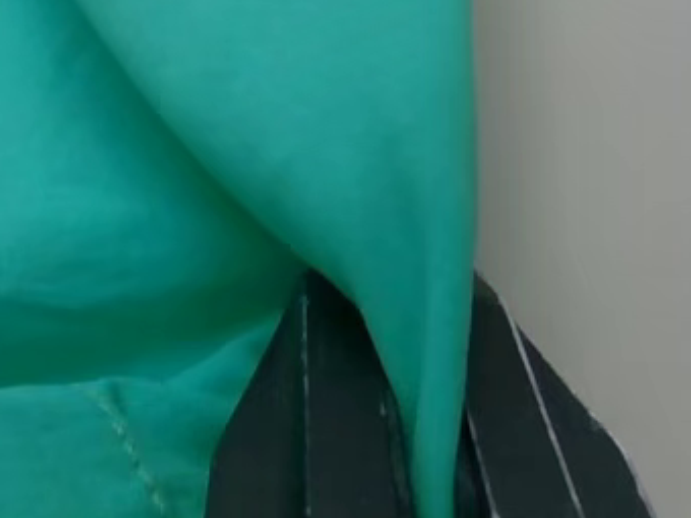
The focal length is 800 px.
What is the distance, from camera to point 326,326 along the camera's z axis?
0.069 meters

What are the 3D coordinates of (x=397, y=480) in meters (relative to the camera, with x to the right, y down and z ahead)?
(0.004, 0.017, 0.062)

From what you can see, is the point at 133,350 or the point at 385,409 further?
the point at 133,350

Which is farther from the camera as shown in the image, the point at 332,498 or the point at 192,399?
the point at 192,399

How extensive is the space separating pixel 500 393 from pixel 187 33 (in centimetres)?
5.1

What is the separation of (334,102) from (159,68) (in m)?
0.022

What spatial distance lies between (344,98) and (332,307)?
0.069 ft

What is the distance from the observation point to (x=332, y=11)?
82 millimetres

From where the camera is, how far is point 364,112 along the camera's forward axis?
7.6 cm

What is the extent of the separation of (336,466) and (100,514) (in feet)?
0.083

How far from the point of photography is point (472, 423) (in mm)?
65

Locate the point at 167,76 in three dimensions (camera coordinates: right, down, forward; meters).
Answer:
(-0.020, -0.020, 0.086)

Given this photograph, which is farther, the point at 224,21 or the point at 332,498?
the point at 224,21

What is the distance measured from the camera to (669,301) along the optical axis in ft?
0.338

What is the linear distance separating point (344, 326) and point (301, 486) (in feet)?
0.047

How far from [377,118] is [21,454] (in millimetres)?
46

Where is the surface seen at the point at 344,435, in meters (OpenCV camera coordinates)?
(0.000, 0.014, 0.063)

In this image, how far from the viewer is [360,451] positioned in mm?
63

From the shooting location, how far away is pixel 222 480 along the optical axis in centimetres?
6.1

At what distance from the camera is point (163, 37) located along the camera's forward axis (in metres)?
0.088

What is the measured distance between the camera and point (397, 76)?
77mm
